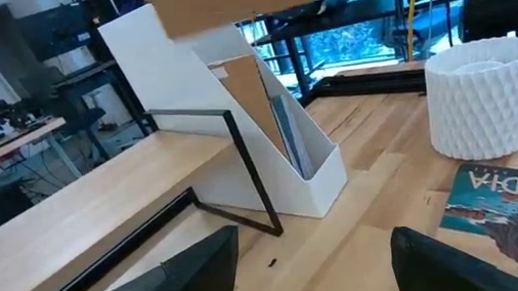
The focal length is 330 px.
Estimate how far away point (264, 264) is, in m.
0.407
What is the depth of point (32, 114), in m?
2.950
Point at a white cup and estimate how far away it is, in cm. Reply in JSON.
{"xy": [478, 94], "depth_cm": 39.0}
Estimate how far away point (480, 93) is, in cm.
38.8
